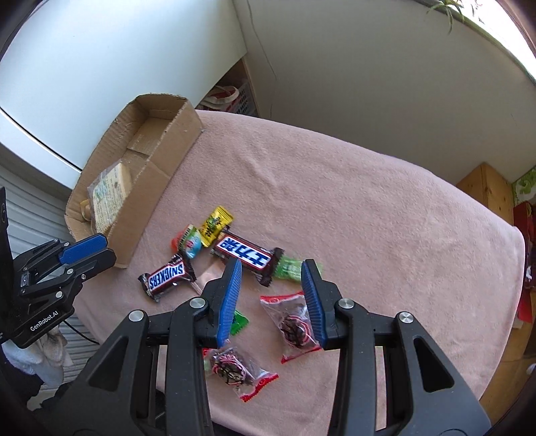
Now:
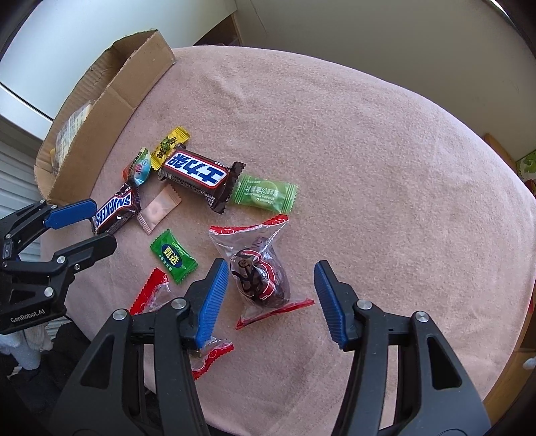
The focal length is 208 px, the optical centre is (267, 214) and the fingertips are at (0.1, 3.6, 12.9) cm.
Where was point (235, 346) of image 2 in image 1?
[278, 375]
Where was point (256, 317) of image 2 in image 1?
[295, 355]
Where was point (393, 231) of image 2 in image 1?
[388, 291]
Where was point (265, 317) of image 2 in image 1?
[301, 354]
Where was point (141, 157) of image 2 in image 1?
[190, 234]
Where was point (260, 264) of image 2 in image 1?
[300, 324]
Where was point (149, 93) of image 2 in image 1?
[183, 162]
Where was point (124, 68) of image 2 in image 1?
[161, 142]
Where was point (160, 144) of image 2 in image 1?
[206, 222]
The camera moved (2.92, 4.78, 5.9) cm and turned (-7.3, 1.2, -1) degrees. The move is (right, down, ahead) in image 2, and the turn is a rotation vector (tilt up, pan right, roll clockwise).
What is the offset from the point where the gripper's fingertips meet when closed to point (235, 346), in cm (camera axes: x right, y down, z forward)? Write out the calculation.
Match in image 1: (278, 375)
Lens distortion: too large to triangulate
Estimated depth ≈ 14.0 cm
Right of the camera ≈ -2.6 cm
Down from the camera ≈ 10.5 cm
Offset = (right, down, depth) - fingertips = (-2.6, 10.5, 14.0) - (0.1, 3.6, 12.9) = (-2.7, 6.9, 1.1) cm
Between the fingers? no
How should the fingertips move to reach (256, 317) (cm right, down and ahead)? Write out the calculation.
Match in image 1: (295, 355)
Lens distortion: too large to triangulate
Estimated depth ≈ 12.5 cm
Right of the camera ≈ -0.7 cm
Down from the camera ≈ 6.8 cm
Offset = (right, down, depth) - fingertips = (-0.7, 6.8, 12.5) - (0.1, 3.6, 12.9) = (-0.8, 3.2, -0.4) cm
Between the fingers? no
